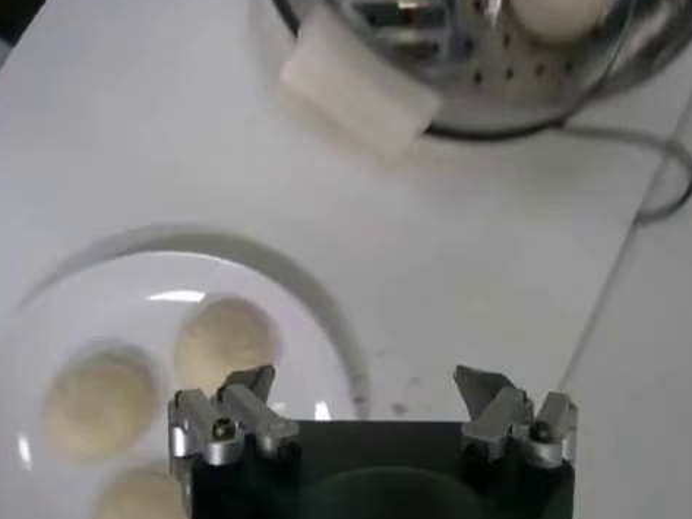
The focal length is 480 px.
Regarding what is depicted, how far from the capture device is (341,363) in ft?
1.35

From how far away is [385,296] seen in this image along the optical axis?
42.8cm

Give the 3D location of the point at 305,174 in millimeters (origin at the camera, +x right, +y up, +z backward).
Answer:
(-36, 74, -417)

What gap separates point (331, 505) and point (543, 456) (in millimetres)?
66

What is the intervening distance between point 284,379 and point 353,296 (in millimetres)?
92

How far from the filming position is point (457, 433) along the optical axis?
15.6 cm

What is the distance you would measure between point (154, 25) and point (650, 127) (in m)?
0.49

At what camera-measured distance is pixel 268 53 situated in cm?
41.5

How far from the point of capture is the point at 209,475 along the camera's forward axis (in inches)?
5.37

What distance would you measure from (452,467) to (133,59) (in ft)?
1.31

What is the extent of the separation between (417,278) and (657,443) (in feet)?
0.92

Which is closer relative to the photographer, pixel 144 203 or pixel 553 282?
pixel 144 203

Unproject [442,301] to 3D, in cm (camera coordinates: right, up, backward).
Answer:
(8.8, -3.9, -43.9)

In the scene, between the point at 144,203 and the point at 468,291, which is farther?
the point at 468,291

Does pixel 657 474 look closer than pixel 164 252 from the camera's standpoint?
No

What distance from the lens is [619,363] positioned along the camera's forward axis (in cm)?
45.9

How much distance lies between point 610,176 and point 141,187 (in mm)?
443

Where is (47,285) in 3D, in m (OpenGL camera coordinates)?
(-0.236, -0.021, -0.375)

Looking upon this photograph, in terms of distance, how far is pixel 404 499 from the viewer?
125mm

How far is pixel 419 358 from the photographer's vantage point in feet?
1.42

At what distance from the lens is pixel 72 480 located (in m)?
0.37
